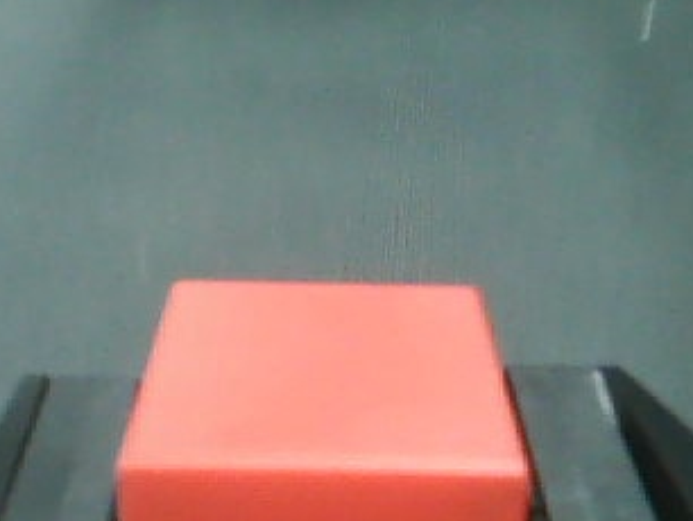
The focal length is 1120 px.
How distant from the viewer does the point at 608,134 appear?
545 millimetres

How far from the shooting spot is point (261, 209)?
48.4cm

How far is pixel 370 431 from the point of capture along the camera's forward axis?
0.096 meters

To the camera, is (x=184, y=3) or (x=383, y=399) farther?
(x=184, y=3)

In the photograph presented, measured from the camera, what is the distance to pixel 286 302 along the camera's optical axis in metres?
0.115

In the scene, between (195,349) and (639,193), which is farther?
(639,193)

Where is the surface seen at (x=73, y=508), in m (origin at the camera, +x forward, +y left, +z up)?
(0.092, 0.022, -0.020)

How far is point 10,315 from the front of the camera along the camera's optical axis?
16.69 inches

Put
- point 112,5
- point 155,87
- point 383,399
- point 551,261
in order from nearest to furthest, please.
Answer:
point 383,399 < point 551,261 < point 155,87 < point 112,5

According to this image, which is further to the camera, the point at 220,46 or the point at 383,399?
the point at 220,46

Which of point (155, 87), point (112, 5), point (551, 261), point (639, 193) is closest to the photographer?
point (551, 261)

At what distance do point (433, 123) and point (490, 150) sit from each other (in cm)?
3.2

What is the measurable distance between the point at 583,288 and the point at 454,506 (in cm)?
37.4

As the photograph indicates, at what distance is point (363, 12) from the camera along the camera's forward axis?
0.625 meters

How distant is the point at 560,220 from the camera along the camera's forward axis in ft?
1.609

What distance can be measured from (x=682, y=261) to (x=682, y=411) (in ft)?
0.276

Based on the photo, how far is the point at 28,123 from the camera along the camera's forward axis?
0.520m

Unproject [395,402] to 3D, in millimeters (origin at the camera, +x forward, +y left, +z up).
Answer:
(101, -4, -12)

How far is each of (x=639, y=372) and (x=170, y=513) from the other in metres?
0.353

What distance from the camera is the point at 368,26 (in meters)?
0.612

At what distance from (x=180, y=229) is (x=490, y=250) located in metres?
0.130

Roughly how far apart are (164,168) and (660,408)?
1.358 feet

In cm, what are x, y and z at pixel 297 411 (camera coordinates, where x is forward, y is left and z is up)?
(9.9, 0.4, -1.3)
